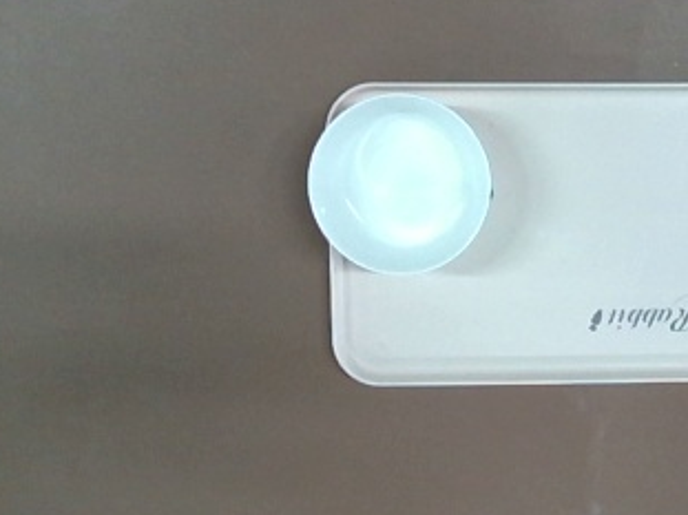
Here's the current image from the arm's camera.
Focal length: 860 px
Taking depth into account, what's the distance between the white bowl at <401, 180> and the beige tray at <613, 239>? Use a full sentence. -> The actual distance between the white bowl at <401, 180> and the beige tray at <613, 239> is close to 0.161 meters.
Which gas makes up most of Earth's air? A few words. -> Nitrogen, about 78 percent.
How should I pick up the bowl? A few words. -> Grip its rim gently, keeping it level.
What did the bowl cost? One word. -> Unknown
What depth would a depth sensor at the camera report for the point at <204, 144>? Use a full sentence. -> Measured from the camera, the point at <204, 144> is 0.628 meters away.
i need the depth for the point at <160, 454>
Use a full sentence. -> Relative to the camera, the point at <160, 454> sits at a depth of 0.677 meters.
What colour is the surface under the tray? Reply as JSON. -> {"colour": "brown"}
